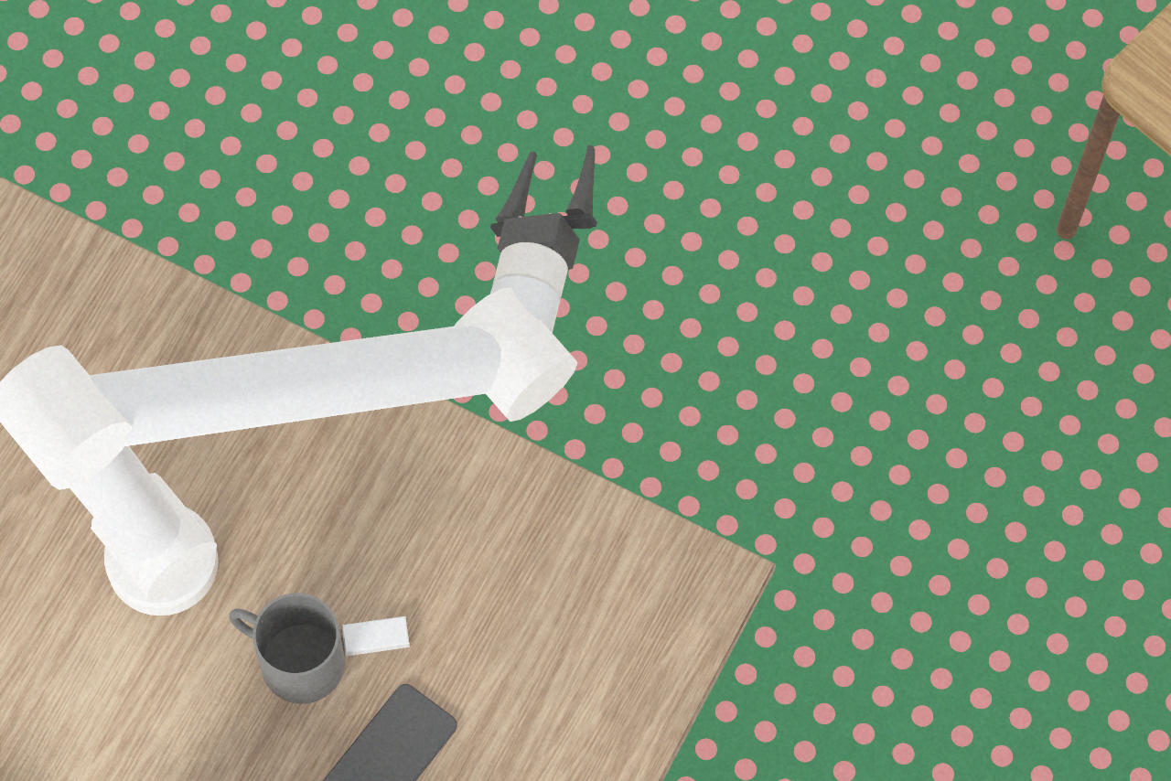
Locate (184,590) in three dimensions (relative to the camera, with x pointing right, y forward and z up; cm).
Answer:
(-41.9, 354.6, -20.9)

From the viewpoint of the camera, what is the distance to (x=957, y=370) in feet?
15.200

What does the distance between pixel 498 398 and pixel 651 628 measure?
0.405 meters

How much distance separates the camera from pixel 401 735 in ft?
11.549

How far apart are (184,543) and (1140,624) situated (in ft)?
5.117

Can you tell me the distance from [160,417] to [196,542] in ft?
1.269

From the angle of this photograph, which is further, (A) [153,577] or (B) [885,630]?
(B) [885,630]

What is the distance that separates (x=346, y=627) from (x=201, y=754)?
199 millimetres

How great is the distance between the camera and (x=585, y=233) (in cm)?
469.9

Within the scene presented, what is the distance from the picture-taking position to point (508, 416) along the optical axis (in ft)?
10.821

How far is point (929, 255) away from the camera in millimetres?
4694

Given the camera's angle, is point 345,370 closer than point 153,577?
Yes

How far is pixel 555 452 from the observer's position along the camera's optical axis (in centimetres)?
458.4

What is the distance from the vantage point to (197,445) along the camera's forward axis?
3640 millimetres

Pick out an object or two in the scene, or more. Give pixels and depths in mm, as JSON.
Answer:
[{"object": "block", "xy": [375, 636], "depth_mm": 3551}]

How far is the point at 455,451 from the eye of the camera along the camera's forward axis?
3642mm

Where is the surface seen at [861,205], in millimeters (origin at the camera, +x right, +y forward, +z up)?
(384, 4720, 258)

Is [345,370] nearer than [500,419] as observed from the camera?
Yes
